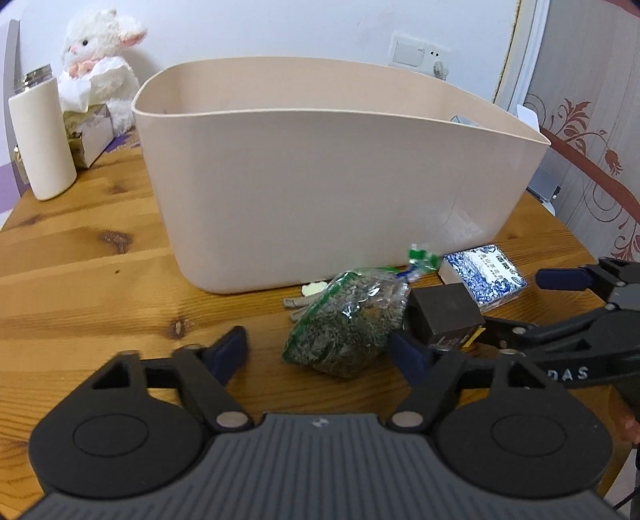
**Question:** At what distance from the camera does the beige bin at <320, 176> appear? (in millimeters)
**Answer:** It's about 128 millimeters away.

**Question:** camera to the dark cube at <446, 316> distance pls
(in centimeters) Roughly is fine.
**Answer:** Around 15 centimeters.

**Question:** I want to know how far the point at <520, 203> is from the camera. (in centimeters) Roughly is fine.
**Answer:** Around 35 centimeters.

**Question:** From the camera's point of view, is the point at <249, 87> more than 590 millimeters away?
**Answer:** No

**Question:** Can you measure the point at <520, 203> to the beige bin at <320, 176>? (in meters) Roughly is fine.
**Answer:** It's about 0.36 meters.

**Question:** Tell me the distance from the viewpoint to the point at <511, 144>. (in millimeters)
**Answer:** It's roughly 147 millimeters from the lens.

